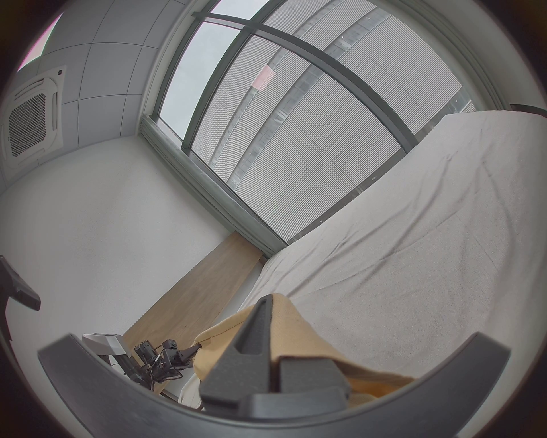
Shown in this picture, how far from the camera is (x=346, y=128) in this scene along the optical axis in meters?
0.898

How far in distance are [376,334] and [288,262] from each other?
0.824 metres

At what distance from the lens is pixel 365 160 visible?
0.932 metres

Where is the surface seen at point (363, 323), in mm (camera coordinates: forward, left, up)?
(282, -223, -255)

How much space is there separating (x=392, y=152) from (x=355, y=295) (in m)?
1.045

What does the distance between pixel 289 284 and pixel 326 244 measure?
0.300 m

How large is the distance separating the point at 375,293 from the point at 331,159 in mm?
981

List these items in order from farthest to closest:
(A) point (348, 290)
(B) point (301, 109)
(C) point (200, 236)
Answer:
(C) point (200, 236), (B) point (301, 109), (A) point (348, 290)

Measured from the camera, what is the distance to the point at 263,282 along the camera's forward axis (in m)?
1.104

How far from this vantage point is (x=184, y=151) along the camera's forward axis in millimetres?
1446

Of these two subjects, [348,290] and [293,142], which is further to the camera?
[293,142]

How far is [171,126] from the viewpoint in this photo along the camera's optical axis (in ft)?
4.879

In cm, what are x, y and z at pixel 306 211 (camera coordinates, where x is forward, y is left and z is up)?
(127.9, -29.8, 7.5)

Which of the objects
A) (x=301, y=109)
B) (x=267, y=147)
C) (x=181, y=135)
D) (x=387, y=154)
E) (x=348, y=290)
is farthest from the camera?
(x=181, y=135)

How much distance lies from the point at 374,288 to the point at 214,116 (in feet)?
5.697

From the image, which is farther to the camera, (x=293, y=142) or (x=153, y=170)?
(x=153, y=170)

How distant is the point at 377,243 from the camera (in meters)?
0.456

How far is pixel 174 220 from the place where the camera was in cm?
124.4

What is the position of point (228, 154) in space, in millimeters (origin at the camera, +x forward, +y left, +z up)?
(1365, 442, 644)

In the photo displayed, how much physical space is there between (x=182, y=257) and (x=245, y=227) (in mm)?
635

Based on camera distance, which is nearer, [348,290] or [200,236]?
[348,290]

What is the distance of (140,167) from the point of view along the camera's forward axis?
1277mm

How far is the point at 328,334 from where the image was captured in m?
0.335
